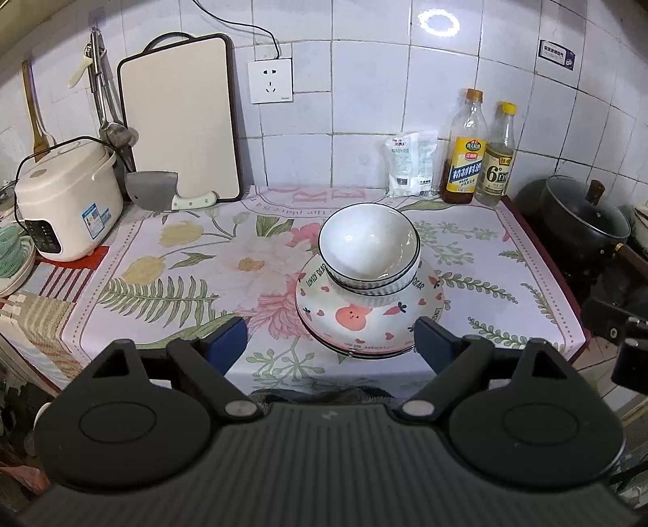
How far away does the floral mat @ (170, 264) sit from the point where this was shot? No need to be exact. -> 51 centimetres
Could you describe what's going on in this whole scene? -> A dark two-jawed gripper faces a kitchen counter where white bowls sit on a stack of decorated plates. A white rice cooker, hanging utensils and a cutting board are on the left, while two bottles, a white packet and a lidded pan are toward the right. White tiles cover the wall behind.
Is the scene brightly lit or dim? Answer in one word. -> Bright
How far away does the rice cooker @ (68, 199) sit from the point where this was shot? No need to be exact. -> 43 centimetres
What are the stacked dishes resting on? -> A floral-patterned cloth or mat
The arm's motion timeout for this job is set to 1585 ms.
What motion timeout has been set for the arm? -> 1585 ms
